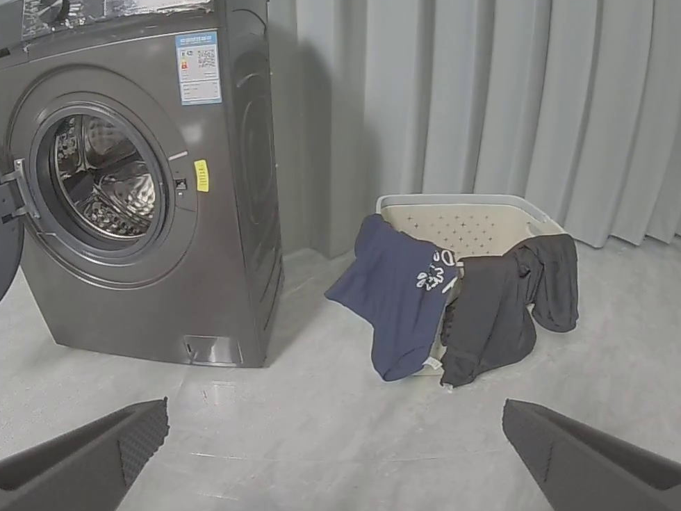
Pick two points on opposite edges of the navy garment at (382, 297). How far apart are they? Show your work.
Physical size ~ 20.4 cm
Opposite edges: (340, 276), (437, 326)
Apparent size = sqrt((437 - 340)**2 + (326 - 276)**2) = 109 px
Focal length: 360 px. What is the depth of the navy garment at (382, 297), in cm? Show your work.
Depth = focal length * physical size / apparent size = 360 * 20.4 / 109 = 67.4 cm
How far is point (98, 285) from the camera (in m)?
0.713
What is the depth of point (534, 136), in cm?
111.7
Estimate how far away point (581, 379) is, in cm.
71.8
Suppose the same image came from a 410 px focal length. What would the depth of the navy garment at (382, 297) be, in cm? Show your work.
Depth = focal length * physical size / apparent size = 410 * 20.4 / 109 = 76.7 cm
